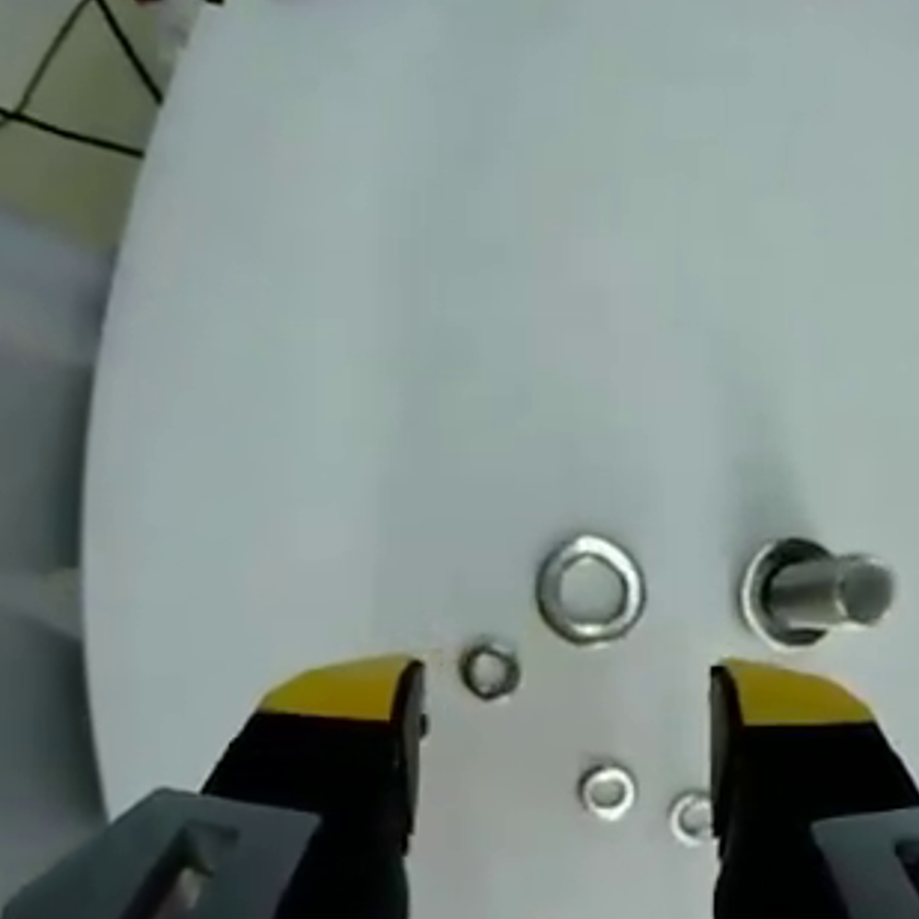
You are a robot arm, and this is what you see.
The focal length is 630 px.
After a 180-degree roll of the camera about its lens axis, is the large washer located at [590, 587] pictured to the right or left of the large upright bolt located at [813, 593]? right
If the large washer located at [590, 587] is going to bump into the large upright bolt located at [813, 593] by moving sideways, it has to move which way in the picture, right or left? right
